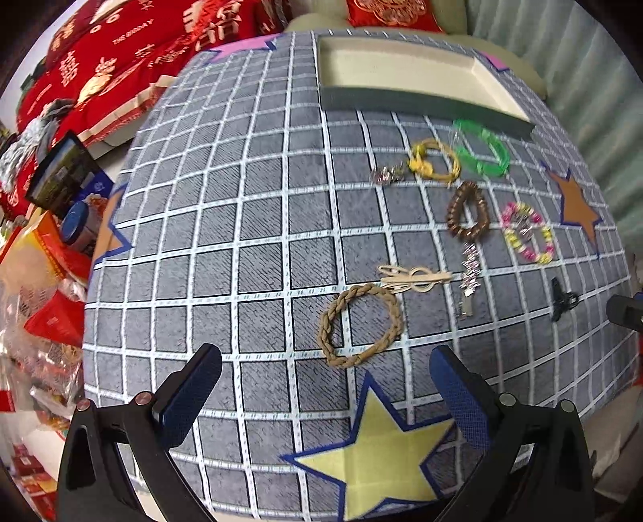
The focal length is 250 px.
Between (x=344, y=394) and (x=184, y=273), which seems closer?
(x=344, y=394)

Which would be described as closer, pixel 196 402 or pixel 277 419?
pixel 196 402

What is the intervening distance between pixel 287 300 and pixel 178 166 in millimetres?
193

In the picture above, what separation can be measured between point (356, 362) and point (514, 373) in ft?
0.441

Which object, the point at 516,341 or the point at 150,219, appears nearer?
the point at 516,341

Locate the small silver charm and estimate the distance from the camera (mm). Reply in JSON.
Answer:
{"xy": [387, 175], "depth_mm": 197}

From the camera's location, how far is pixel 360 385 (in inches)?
5.94

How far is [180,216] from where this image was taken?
0.194 meters

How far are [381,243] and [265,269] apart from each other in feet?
0.289

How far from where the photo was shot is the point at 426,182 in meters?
0.195

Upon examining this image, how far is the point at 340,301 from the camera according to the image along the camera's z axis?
0.529 ft

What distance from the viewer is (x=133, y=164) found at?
0.222 m

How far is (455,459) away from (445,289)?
0.134 meters

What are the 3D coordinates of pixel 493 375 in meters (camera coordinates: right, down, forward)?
(0.129, 0.077, 0.145)

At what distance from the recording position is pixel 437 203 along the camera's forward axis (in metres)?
0.189

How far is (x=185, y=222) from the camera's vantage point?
0.631 ft

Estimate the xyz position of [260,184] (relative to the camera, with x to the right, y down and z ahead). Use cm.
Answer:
(-5.6, -7.8, 20.0)

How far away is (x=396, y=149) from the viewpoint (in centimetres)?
20.7

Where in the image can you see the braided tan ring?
(360, 325)
